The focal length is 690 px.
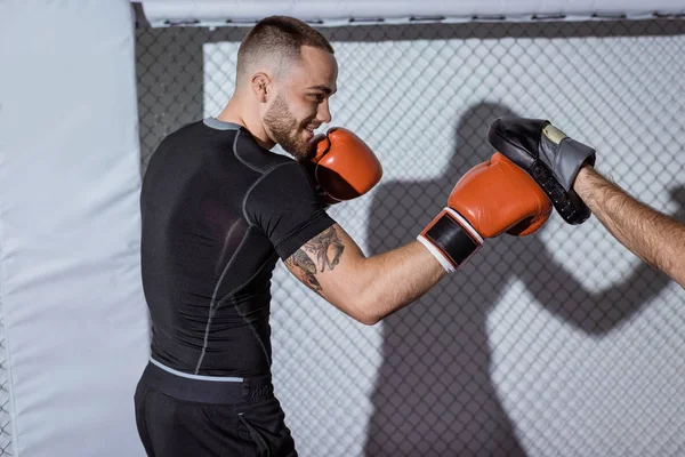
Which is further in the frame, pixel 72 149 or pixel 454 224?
pixel 72 149

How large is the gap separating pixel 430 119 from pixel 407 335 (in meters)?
0.98

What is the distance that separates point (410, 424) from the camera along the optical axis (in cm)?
320

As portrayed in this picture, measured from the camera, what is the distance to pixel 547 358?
325cm

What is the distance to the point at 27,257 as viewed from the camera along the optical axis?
87.4 inches

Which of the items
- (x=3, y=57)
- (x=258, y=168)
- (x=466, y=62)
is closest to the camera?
(x=258, y=168)

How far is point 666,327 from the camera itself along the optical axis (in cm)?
332

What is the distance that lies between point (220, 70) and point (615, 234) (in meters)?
1.85

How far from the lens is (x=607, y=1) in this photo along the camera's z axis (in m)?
2.38

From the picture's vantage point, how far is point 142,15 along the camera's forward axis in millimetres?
2240

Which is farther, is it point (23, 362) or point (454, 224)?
point (23, 362)

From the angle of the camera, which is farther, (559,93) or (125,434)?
(559,93)

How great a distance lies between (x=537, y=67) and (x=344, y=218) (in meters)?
1.10

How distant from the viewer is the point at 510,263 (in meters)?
3.19

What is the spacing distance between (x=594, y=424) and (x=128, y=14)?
8.89 ft

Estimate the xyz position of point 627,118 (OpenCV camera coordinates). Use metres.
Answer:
(1.30, -0.50, 3.15)

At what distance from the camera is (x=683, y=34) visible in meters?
3.12

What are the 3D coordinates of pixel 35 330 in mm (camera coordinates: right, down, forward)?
(-1000, 333, 2248)

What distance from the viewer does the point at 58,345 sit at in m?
2.26

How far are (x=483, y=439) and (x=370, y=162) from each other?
1829 millimetres

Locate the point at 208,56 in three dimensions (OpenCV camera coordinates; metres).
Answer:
(-0.56, -0.72, 2.88)

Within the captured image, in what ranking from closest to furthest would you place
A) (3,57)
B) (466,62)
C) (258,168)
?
(258,168), (3,57), (466,62)

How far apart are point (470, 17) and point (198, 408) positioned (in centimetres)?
159
